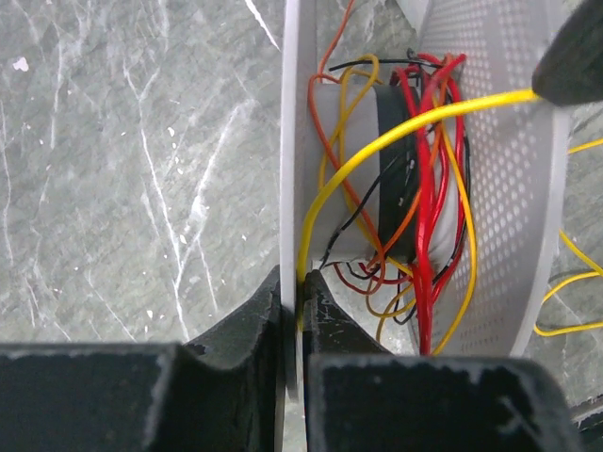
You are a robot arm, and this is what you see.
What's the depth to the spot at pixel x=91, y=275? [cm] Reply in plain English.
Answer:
Relative to the camera, the spot at pixel x=91, y=275 sits at a depth of 33 centimeters.
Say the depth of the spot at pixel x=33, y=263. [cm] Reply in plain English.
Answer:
The spot at pixel x=33, y=263 lies at roughly 34 centimeters from the camera.
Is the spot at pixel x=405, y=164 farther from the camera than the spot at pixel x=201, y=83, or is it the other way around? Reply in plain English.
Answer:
Between the spot at pixel x=405, y=164 and the spot at pixel x=201, y=83, the object deeper in the scene is the spot at pixel x=201, y=83.
